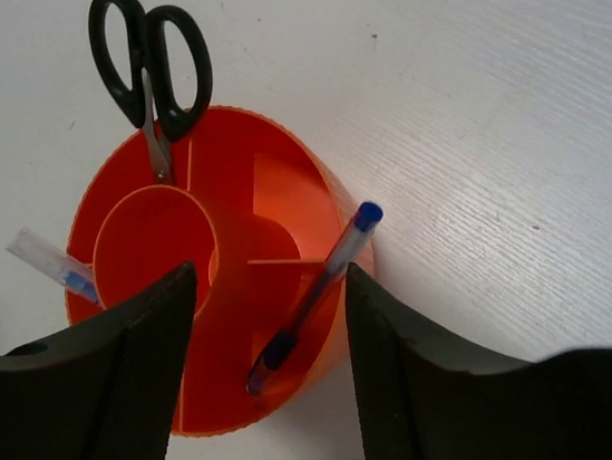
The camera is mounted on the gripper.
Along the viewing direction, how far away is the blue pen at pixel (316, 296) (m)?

0.176 m

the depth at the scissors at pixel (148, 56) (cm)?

17.7 cm

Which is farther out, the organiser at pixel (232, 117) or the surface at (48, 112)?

the surface at (48, 112)

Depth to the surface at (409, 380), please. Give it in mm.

72 mm

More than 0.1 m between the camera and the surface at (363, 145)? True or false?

true

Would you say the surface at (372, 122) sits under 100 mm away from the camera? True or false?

false

